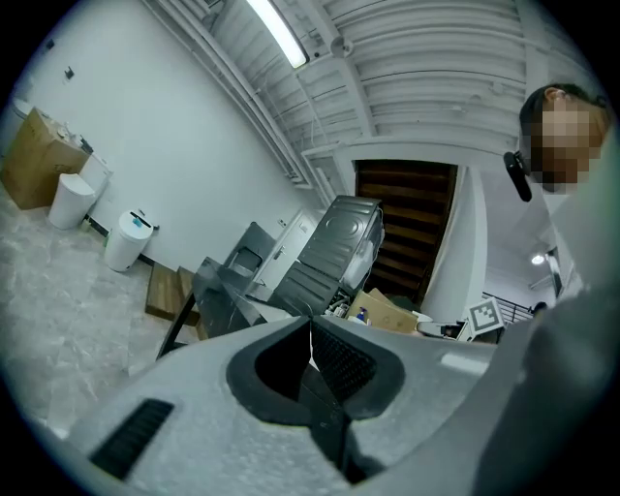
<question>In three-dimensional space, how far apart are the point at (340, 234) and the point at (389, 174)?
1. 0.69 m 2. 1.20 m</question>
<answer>2</answer>
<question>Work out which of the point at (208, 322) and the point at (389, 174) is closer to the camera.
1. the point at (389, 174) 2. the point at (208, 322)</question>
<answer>2</answer>
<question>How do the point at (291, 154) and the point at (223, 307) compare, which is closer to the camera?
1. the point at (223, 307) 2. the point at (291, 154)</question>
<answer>1</answer>
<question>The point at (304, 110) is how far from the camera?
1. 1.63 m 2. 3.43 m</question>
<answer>1</answer>
